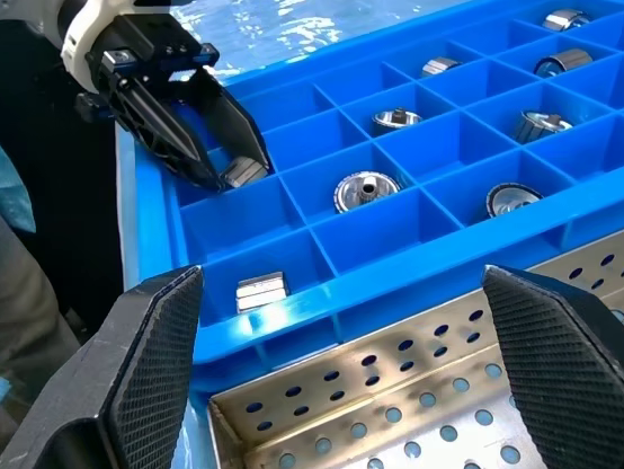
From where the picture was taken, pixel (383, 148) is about 25.1 centimetres away.
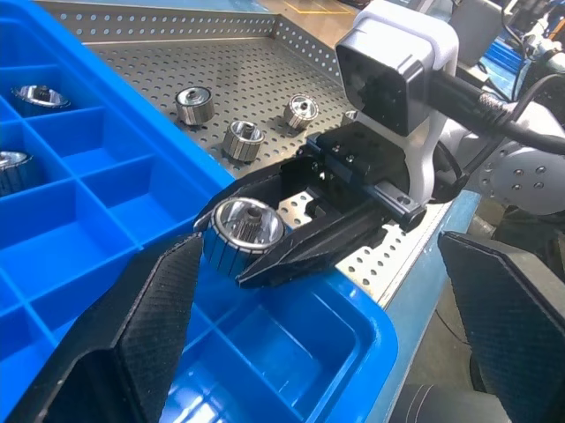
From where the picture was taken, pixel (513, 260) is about 7.4 centimetres away.
